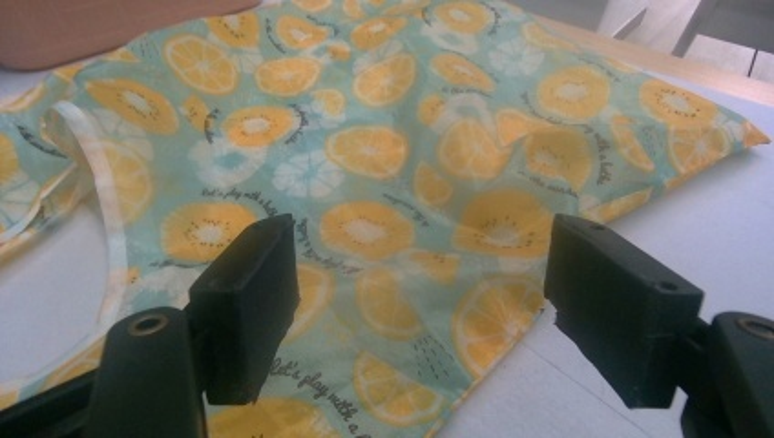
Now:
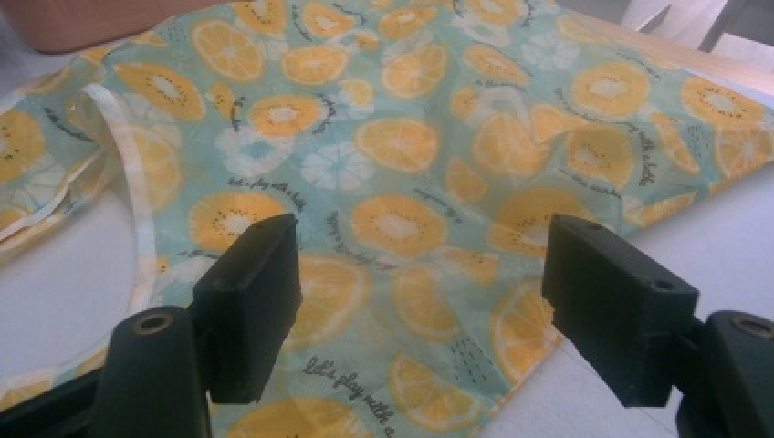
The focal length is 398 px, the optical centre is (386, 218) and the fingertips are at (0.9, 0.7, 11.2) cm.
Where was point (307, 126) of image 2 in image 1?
[280, 136]
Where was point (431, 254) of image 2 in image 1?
[396, 256]
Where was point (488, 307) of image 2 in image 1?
[449, 305]
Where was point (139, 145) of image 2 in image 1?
[110, 159]
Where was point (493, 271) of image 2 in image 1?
[454, 270]
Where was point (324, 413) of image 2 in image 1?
[288, 412]
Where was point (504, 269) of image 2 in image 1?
[465, 268]
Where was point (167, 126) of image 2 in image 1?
[138, 140]
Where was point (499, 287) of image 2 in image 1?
[460, 285]
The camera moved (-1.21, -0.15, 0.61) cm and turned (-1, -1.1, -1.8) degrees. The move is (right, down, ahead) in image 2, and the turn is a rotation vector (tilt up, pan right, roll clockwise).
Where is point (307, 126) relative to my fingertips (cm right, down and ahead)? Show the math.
In image 1: (280, 136)
Lens distortion: small
Corrected for the turn = (280, 136) rotated by (1, 1.1, 1.8) degrees = (290, 126)
Disparity in x = 290 - 307 = -17 px
Pixels from centre = 290 - 386 = -96 px
Depth = (focal length · move right - pixels from centre · move ahead) / disparity = (398 · (-1.21) - (-96) · 0.61) / (-17) = (-481.58 - (-58.56)) / (-17) = -423.02 / (-17) = 24.9 cm
Right of the camera = (x - centre x) · depth / focal length = (307 - 386) · 24.9 / 398 = -4.9 cm
Down from the camera = (y - centre y) · depth / focal length = (126 - 218) · 24.9 / 398 = -5.8 cm
From the fingertips = (right, down, depth) - fingertips = (-4.9, -5.8, 24.9) - (0.9, 0.7, 11.2) = (-5.8, -6.5, 13.7) cm
Between the fingers? no
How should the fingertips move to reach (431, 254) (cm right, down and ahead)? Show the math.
In image 1: (396, 256)
Lens distortion: small
Corrected for the turn = (396, 256) rotated by (1, 1.1, 1.8) degrees = (403, 249)
Disparity in x = 403 - 431 = -28 px
Pixels from centre = 403 - 386 = 17 px
Depth = (focal length · move right - pixels from centre · move ahead) / disparity = (398 · (-1.21) - 17 · 0.61) / (-28) = (-481.58 - 10.37) / (-28) = -491.95 / (-28) = 17.6 cm
Right of the camera = (x - centre x) · depth / focal length = (431 - 386) · 17.6 / 398 = 2.0 cm
Down from the camera = (y - centre y) · depth / focal length = (254 - 218) · 17.6 / 398 = 1.6 cm
From the fingertips = (right, down, depth) - fingertips = (2.0, 1.6, 17.6) - (0.9, 0.7, 11.2) = (1.1, 0.9, 6.4) cm
Between the fingers? no
